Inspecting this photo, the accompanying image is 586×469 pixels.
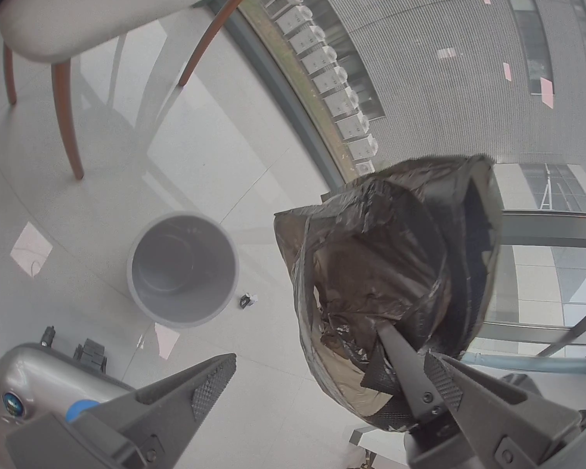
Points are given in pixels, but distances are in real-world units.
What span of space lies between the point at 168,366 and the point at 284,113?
1.05 m

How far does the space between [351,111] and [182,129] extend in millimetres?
661

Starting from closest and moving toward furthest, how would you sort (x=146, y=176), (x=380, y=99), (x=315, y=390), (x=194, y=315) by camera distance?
1. (x=194, y=315)
2. (x=146, y=176)
3. (x=380, y=99)
4. (x=315, y=390)

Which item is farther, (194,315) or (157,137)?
(157,137)

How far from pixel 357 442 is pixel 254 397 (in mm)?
1525

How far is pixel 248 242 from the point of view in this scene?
2.364 feet

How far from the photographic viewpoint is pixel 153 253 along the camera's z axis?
1.636ft

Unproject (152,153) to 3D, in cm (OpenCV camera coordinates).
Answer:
(-39.6, -23.2, 50.0)

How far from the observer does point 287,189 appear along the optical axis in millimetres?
859

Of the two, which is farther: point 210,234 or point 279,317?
point 279,317

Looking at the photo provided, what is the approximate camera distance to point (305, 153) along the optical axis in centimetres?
94.6

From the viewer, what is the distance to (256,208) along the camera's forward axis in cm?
75.1

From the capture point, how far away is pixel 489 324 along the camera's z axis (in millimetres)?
1224

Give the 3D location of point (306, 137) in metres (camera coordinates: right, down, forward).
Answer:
(0.056, -0.458, 0.907)

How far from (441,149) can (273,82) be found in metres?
0.77

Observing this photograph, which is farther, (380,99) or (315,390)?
(315,390)

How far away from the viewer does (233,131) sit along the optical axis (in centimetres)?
68.4

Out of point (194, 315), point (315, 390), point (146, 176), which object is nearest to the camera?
point (194, 315)

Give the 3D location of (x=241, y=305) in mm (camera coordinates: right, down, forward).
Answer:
(-185, 246, 677)

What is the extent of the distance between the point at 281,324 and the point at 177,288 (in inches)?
18.01

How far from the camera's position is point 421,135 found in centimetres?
69.6

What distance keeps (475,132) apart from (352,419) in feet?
6.93

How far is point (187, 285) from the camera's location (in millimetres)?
518
